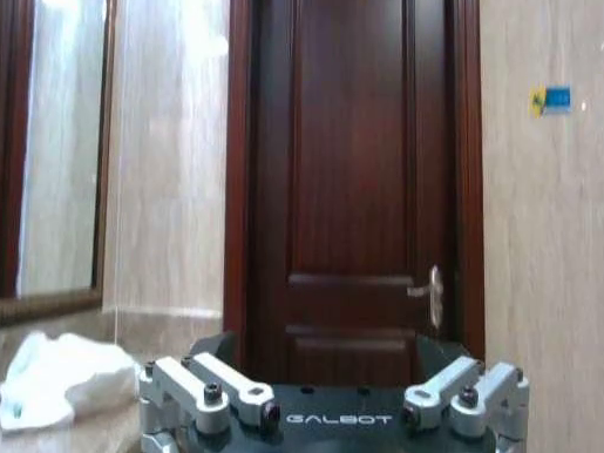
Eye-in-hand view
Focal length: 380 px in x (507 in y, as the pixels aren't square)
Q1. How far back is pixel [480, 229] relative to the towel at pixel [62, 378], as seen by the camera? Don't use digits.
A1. Thirty-six centimetres.

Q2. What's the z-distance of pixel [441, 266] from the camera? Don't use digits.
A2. One hundred twenty-nine centimetres.

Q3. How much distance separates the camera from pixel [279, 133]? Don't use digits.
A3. One hundred thirty-eight centimetres.

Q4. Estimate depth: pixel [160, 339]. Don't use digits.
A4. One hundred twenty-seven centimetres.

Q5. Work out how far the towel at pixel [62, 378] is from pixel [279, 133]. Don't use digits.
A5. Eighty-six centimetres.

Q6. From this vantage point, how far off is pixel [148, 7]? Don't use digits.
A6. One hundred thirty-six centimetres.

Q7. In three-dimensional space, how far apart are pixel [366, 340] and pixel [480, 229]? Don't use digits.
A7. Forty-six centimetres.

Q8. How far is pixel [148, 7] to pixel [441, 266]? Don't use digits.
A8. One hundred twenty-three centimetres.

